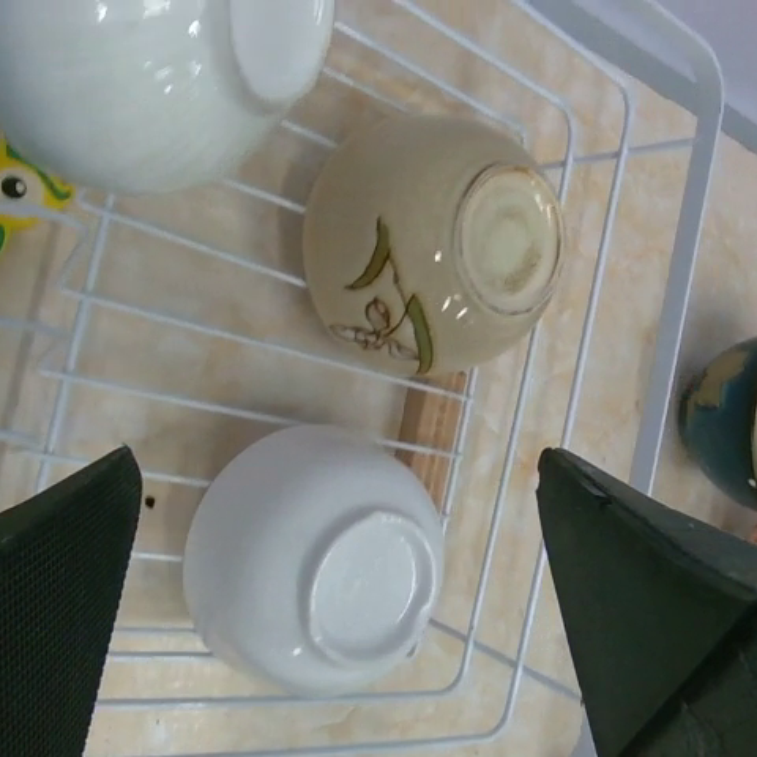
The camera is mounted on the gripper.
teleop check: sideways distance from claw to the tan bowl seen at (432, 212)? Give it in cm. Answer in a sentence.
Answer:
The horizontal offset in the image from the tool tip to the tan bowl seen at (432, 212) is 3cm right.
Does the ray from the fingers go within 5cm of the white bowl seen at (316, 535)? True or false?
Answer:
False
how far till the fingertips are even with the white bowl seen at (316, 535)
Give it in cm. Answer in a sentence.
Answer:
Along where the gripper points, the separation between its tips and the white bowl seen at (316, 535) is 3cm.
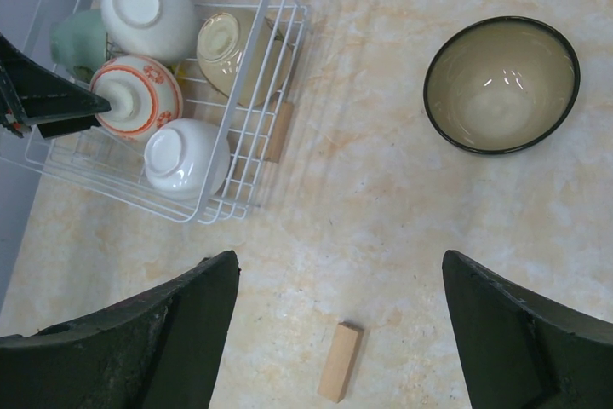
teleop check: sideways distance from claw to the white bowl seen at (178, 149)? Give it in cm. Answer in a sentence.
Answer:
The horizontal offset in the image from the tool tip to the white bowl seen at (178, 149) is 19cm left.
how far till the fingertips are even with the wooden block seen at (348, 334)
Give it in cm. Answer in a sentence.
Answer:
Along where the gripper points, the separation between its tips and the wooden block seen at (348, 334) is 6cm.
